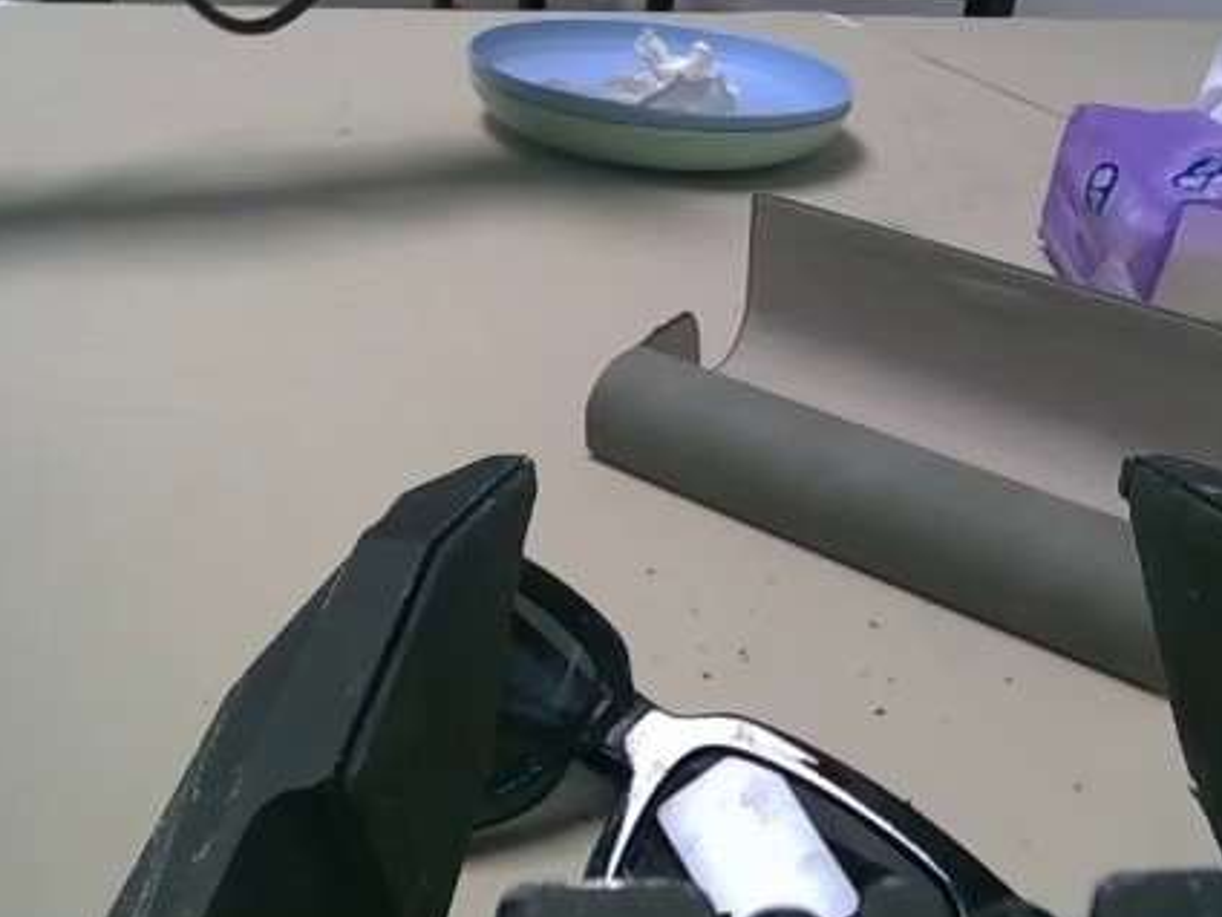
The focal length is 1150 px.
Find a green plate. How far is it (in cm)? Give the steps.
Location: (641, 142)
Edge pixels: (490, 115), (811, 149)
Span in pixels = √((811 − 490)² + (149 − 115)²) = 323 px
Physical span ≈ 14.5 cm
Depth = focal length × physical span ÷ span in pixels = 1150 × 14.5 ÷ 323 = 51.6 cm
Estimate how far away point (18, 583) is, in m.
0.221
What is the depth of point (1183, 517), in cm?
11.1
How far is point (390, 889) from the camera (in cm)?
8.3
